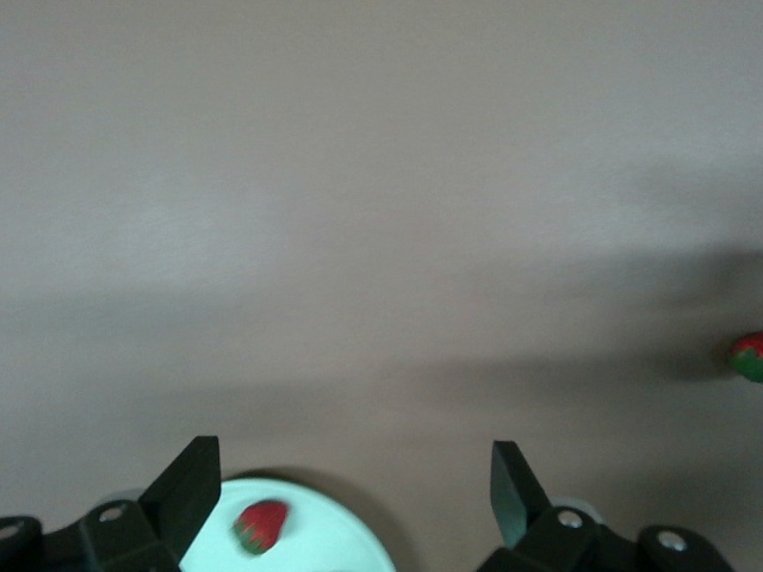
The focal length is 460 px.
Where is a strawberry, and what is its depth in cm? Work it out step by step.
Pixel: (258, 524)
Endpoints: (241, 514), (279, 533)
Size in the image = √((279 - 241)² + (533 - 514)²) = 42 px
Actual size ≈ 3.0 cm
Depth = focal length · actual size / size in the image = 460 · 3.0 / 42 = 32.9 cm
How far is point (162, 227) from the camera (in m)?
0.317
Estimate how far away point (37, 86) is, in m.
0.313
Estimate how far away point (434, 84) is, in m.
0.301
